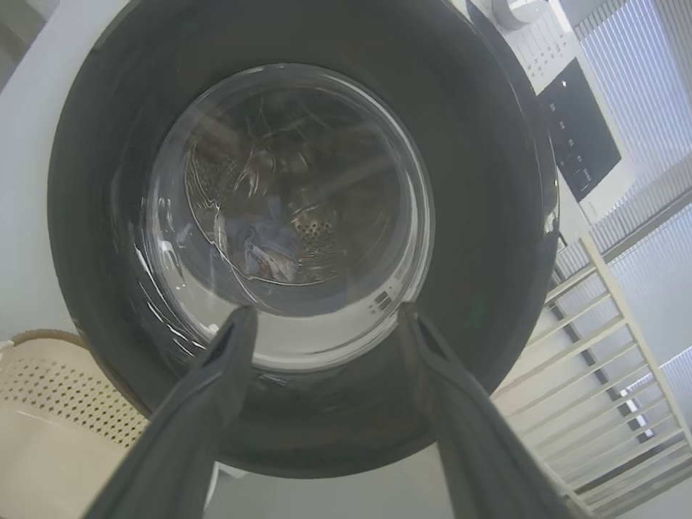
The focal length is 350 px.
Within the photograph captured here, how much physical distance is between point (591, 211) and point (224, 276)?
1.564ft

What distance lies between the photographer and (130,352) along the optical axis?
362 mm

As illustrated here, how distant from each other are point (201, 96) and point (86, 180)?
0.476 feet

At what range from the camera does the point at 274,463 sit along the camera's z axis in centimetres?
33.2

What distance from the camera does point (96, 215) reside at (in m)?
0.356

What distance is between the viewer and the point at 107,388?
478mm

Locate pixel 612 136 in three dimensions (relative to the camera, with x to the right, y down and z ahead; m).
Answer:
(0.323, -0.149, 0.421)

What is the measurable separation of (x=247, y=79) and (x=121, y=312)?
28.1cm

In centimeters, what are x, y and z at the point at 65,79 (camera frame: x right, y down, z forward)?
(-28.4, -18.2, 33.2)

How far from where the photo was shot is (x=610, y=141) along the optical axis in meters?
0.424

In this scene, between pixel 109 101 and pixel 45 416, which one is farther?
pixel 45 416

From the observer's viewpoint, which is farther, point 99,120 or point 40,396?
point 40,396

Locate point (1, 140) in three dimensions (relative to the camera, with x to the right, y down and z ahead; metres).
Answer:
(-0.367, -0.126, 0.345)

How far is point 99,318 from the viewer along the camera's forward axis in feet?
1.186

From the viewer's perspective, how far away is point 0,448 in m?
0.409

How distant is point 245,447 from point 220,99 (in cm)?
35.2

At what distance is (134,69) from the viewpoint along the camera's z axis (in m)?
0.314

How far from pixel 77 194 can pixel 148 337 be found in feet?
0.539

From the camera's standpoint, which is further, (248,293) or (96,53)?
(248,293)

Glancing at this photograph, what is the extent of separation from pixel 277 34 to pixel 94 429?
0.579 metres

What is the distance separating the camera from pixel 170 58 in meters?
0.319
